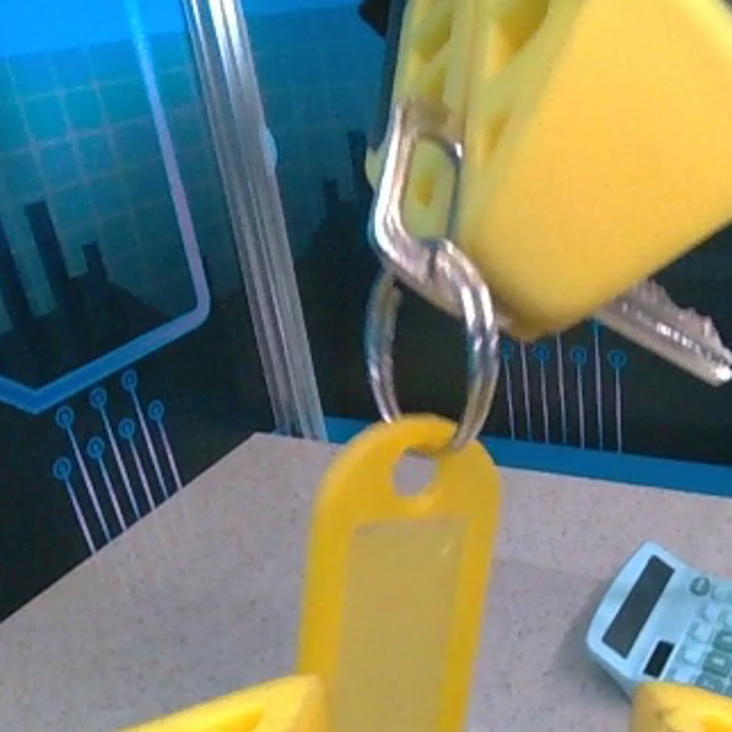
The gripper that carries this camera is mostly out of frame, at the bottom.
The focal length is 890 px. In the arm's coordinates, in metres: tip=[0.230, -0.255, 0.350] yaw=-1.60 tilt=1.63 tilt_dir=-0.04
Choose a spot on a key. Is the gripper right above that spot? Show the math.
Key: at (678, 339)
Going straight down, the gripper lands: below the picture
Error right in the picture ≈ 0.028 m
Error up in the picture ≈ 0.031 m
Picture right, in the arm's axes = (cos(yaw), sin(yaw)) = (cos(-1.60), sin(-1.60)) = (-0.029, -1.000)
Picture up, in the arm's axes = (-sin(yaw), cos(yaw)) = (1.000, -0.029)
Move = error right · picture right + error up · picture up = 0.028 · (-0.029, -1.000) + 0.031 · (1.000, -0.029) = (0.030, -0.029) m
Target = tip + move = (0.230, -0.255) + (0.030, -0.029) = (0.260, -0.284) m
Distance to move = √(0.030² + (-0.029)²) = 0.042 m
Lined up (within 0.02 m)? 0.042 ≥ 0.02, so no
